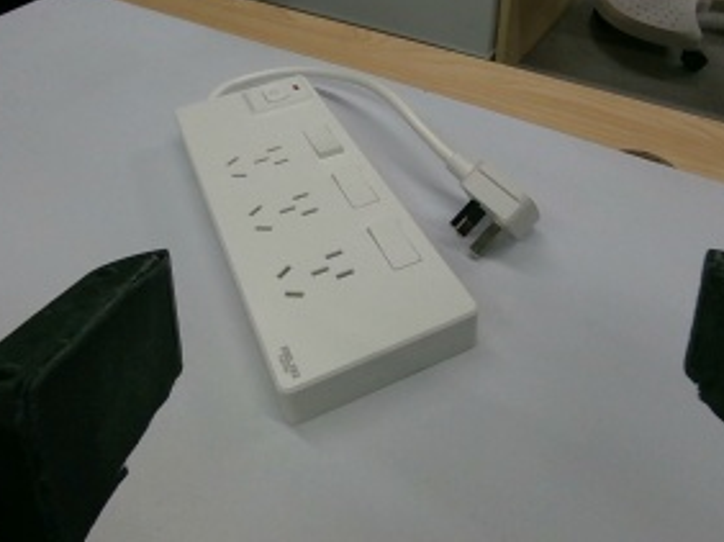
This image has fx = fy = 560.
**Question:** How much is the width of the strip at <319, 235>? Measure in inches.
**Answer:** Approximately 3.3 inches.

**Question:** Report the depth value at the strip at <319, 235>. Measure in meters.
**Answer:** It's roughly 0.257 meters from the lens.

